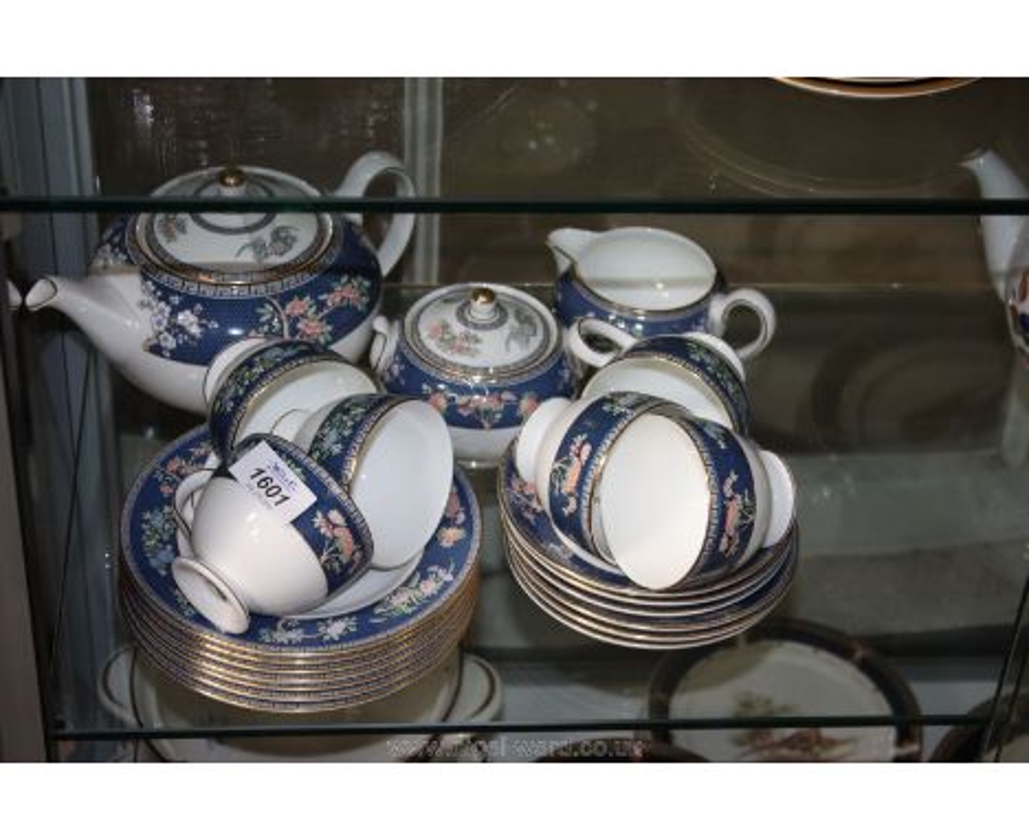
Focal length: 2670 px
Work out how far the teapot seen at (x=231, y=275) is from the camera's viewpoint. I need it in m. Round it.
1.6 m
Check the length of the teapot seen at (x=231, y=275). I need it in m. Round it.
0.2 m
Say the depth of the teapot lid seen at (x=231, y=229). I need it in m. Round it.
1.6 m
